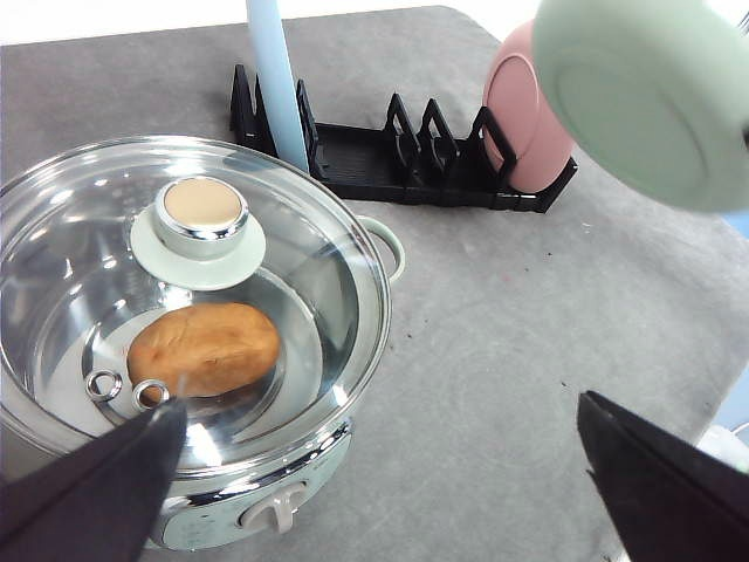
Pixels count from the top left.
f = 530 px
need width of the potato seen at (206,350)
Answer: Just about 6.1 centimetres.
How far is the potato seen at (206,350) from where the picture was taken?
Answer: Roughly 33.5 centimetres.
